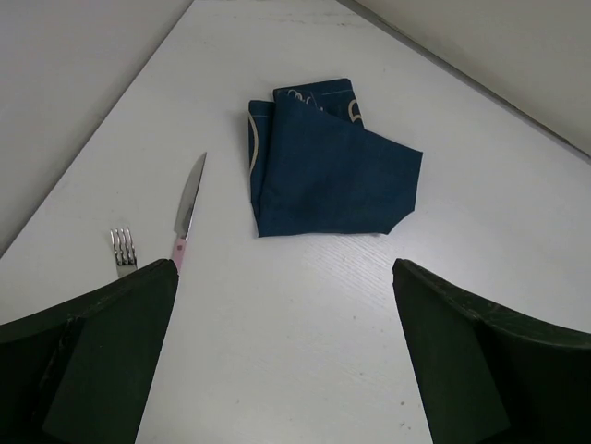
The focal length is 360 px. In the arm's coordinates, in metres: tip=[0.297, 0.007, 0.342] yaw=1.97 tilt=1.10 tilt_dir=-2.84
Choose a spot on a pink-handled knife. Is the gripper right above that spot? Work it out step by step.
Pink-handled knife: at (188, 205)
Going straight down, the gripper lands at: (244, 290)
Error right in the image ~ -0.076 m
Error up in the image ~ 0.108 m
Image right, in the arm's axes = (cos(yaw), sin(yaw)) = (cos(1.97), sin(1.97)) = (-0.389, 0.921)
Image up, in the arm's axes = (-sin(yaw), cos(yaw)) = (-0.921, -0.389)
Move = error right * image right + error up * image up = -0.076 * (-0.389, 0.921) + 0.108 * (-0.921, -0.389) = (-0.070, -0.112) m
Goal = tip + move = (0.297, 0.007) + (-0.070, -0.112) = (0.227, -0.105) m
Length of the move = sqrt((-0.070)**2 + (-0.112)**2) = 0.132 m
Lined up (within 0.02 m)? 0.132 >= 0.02, so no
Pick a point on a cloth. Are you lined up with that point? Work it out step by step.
Cloth: at (328, 162)
Going straight down, the gripper lands at: (244, 290)
Error right in the image ~ 0.104 m
Error up in the image ~ 0.166 m
Image right, in the arm's axes = (cos(yaw), sin(yaw)) = (cos(1.97), sin(1.97)) = (-0.389, 0.921)
Image up, in the arm's axes = (-sin(yaw), cos(yaw)) = (-0.921, -0.389)
Move = error right * image right + error up * image up = 0.104 * (-0.389, 0.921) + 0.166 * (-0.921, -0.389) = (-0.193, 0.031) m
Goal = tip + move = (0.297, 0.007) + (-0.193, 0.031) = (0.104, 0.038) m
Length of the move = sqrt((-0.193)**2 + 0.031**2) = 0.195 m
Lined up (within 0.02 m)? 0.195 >= 0.02, so no
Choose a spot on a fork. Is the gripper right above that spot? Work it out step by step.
Fork: at (124, 248)
Going straight down, the gripper lands at: (244, 290)
Error right in the image ~ -0.151 m
Error up in the image ~ 0.049 m
Image right, in the arm's axes = (cos(yaw), sin(yaw)) = (cos(1.97), sin(1.97)) = (-0.389, 0.921)
Image up, in the arm's axes = (-sin(yaw), cos(yaw)) = (-0.921, -0.389)
Move = error right * image right + error up * image up = -0.151 * (-0.389, 0.921) + 0.049 * (-0.921, -0.389) = (0.014, -0.158) m
Goal = tip + move = (0.297, 0.007) + (0.014, -0.158) = (0.311, -0.151) m
Length of the move = sqrt(0.014**2 + (-0.158)**2) = 0.159 m
Lined up (within 0.02 m)? 0.159 >= 0.02, so no
